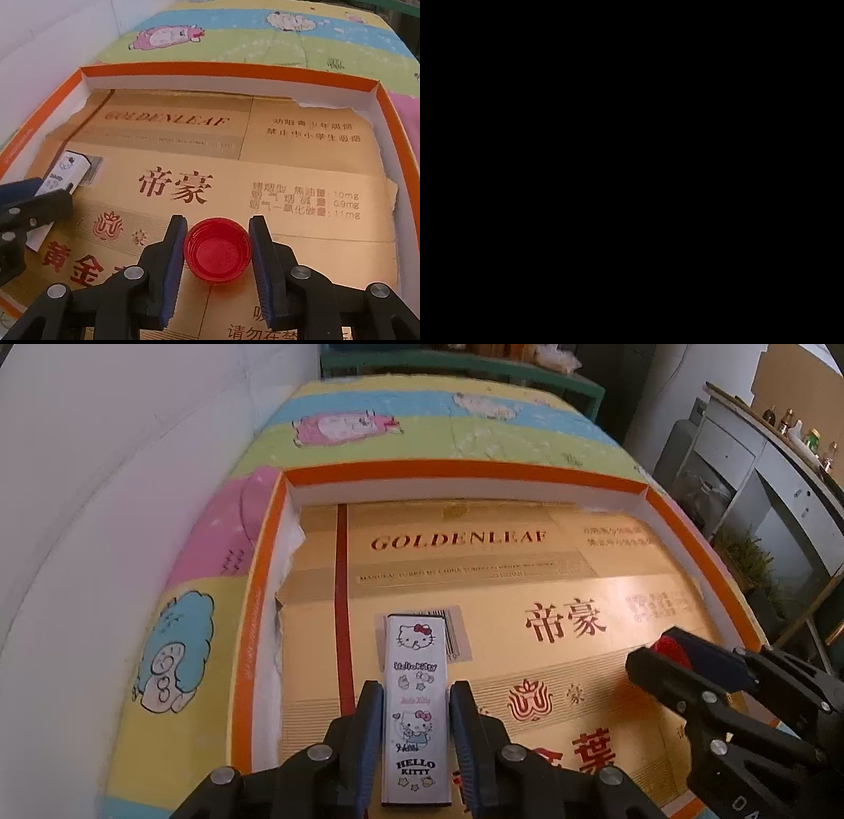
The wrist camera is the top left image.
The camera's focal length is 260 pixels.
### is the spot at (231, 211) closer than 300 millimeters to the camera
Yes.

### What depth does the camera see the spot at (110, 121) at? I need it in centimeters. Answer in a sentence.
The spot at (110, 121) lies at roughly 22.1 centimeters from the camera.

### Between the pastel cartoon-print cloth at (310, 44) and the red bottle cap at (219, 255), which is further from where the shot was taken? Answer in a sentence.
As for the red bottle cap at (219, 255) and the pastel cartoon-print cloth at (310, 44), the farther away is the pastel cartoon-print cloth.

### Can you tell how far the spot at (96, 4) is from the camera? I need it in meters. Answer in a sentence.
The camera sees the spot at (96, 4) at a depth of 0.335 meters.

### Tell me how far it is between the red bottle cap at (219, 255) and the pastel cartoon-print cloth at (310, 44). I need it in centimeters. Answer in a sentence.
Measured in 3D, the distance from the red bottle cap at (219, 255) to the pastel cartoon-print cloth at (310, 44) is 31.3 centimeters.

